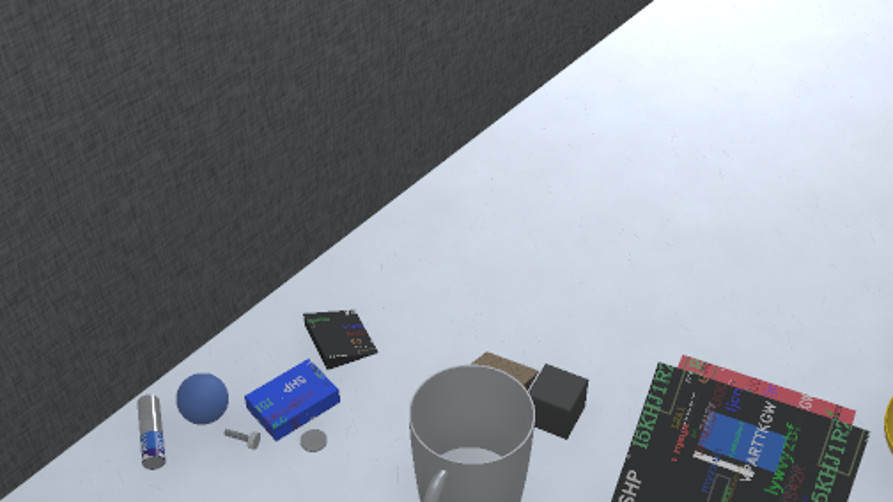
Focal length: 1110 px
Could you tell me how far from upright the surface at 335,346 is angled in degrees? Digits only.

71

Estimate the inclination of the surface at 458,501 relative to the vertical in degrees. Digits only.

3

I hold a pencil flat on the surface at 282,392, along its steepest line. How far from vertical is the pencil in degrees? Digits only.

90

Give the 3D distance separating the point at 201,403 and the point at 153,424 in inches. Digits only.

2

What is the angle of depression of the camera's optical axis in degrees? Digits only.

43

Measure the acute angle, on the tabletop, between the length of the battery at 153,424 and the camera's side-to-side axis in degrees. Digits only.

76

